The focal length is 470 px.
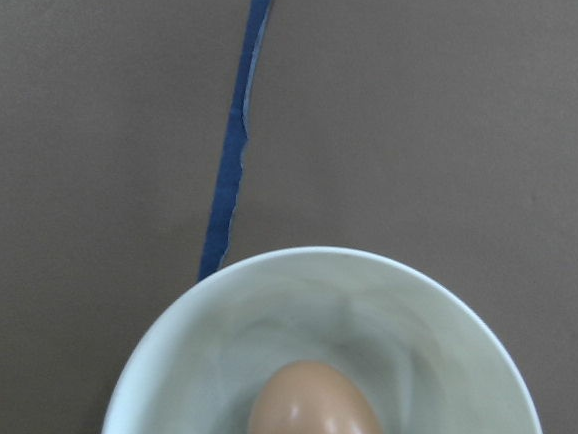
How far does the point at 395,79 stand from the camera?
195mm

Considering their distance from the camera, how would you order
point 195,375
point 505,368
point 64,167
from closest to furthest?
point 505,368, point 195,375, point 64,167

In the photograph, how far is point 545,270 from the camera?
0.18m

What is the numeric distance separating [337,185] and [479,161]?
0.191ft

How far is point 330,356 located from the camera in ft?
0.57

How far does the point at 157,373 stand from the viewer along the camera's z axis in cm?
14.5

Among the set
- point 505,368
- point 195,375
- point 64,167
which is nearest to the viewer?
point 505,368

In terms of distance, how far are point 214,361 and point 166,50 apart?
13.1cm

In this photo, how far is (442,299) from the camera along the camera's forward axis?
0.439 ft

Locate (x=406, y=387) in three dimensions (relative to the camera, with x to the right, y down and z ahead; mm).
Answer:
(43, 62, 171)

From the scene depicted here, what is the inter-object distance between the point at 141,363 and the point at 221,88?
4.57 inches

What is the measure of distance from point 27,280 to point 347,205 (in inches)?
5.15

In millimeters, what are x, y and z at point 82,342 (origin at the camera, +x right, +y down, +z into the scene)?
(-80, 49, 180)

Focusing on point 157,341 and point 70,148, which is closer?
point 157,341

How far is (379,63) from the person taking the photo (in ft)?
0.65

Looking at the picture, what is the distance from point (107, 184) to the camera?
0.625 feet

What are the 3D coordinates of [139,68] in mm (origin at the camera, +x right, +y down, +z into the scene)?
(-64, -64, 199)

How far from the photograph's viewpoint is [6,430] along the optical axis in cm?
17.5

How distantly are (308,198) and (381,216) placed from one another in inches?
1.18

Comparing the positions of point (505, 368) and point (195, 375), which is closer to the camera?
point (505, 368)

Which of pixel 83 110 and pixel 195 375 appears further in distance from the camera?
pixel 83 110

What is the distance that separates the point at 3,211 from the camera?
190 mm

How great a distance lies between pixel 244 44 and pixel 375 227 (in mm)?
96
